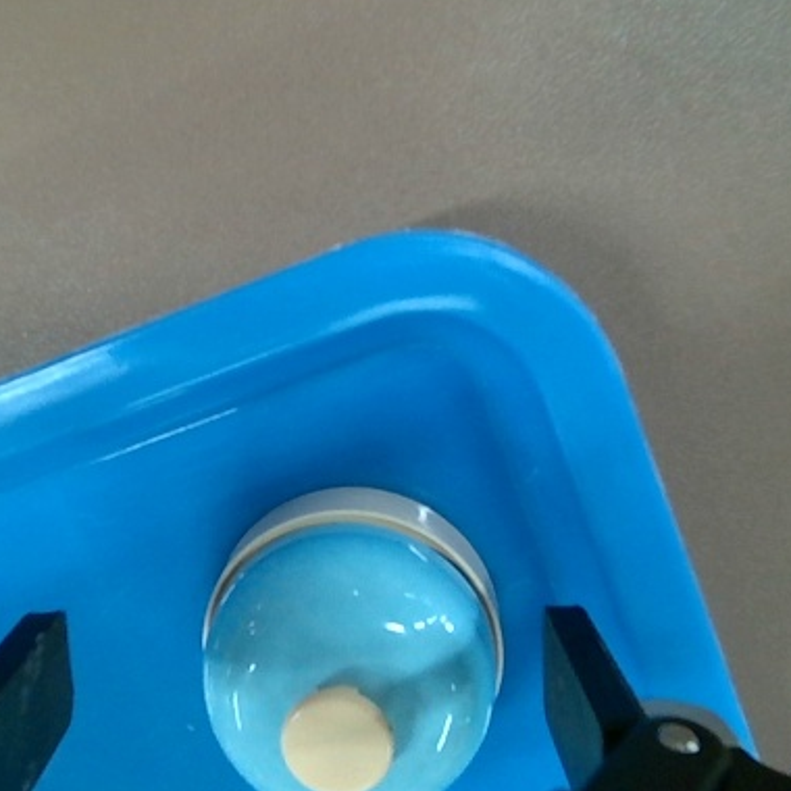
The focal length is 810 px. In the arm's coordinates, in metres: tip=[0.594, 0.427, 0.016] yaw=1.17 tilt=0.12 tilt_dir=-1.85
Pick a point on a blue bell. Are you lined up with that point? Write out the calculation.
Blue bell: at (350, 667)
Spot straight below the gripper: (305, 623)
Gap right in the picture ≈ 0.011 m
Gap up in the picture ≈ 0.000 m
Picture right, in the arm's axes = (cos(yaw), sin(yaw)) = (cos(1.17), sin(1.17)) = (0.390, 0.921)
Picture up, in the arm's axes = (-sin(yaw), cos(yaw)) = (-0.921, 0.390)
Move = gap right × picture right + gap up × picture up = 0.011 × (0.390, 0.921) + 0.000 × (-0.921, 0.390) = (0.004, 0.010) m
New position = tip + move = (0.594, 0.427) + (0.004, 0.010) = (0.598, 0.437) m
Distance to move = √(0.004² + 0.010²) = 0.011 m
Lined up (within 0.02 m)? 0.011 < 0.02, so yes
